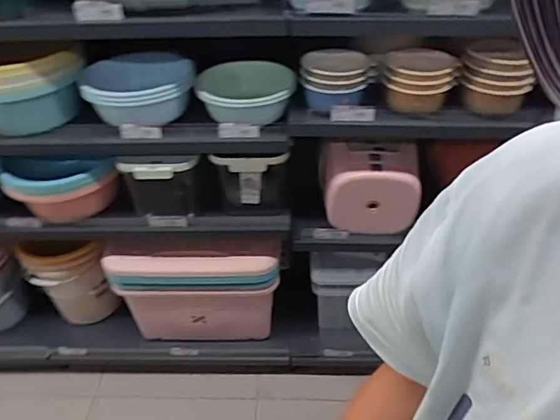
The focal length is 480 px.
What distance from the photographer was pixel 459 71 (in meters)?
1.165

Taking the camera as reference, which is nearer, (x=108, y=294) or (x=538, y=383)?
(x=538, y=383)

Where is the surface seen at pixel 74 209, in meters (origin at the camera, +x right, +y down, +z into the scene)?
(-0.608, -0.003, 1.417)

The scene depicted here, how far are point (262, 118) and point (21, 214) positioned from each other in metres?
0.828

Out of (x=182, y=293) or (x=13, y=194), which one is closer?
(x=13, y=194)

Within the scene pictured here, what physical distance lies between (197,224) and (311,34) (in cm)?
65.7

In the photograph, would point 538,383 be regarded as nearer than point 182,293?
Yes

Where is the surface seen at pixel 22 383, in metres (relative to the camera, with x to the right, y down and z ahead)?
(-0.999, 0.674, 1.856)

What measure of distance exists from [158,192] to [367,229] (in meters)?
0.657

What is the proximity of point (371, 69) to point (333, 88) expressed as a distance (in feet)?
0.349

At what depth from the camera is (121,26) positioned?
1.065 metres

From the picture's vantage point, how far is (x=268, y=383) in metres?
1.824

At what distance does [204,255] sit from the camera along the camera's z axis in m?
1.536

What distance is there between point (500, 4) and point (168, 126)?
831 millimetres

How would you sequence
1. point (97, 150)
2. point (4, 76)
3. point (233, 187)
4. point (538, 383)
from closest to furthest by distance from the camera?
point (538, 383) → point (4, 76) → point (97, 150) → point (233, 187)

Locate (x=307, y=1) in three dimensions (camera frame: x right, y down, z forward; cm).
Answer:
(5.7, -43.3, 99.5)

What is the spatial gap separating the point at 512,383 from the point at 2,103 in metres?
1.314

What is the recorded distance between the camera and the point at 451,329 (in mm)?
316

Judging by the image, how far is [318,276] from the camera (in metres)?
1.571

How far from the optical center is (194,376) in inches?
73.10

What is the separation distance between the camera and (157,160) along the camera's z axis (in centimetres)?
128.2

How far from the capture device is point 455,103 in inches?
46.42

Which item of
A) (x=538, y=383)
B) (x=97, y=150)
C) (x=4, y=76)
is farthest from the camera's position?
(x=97, y=150)
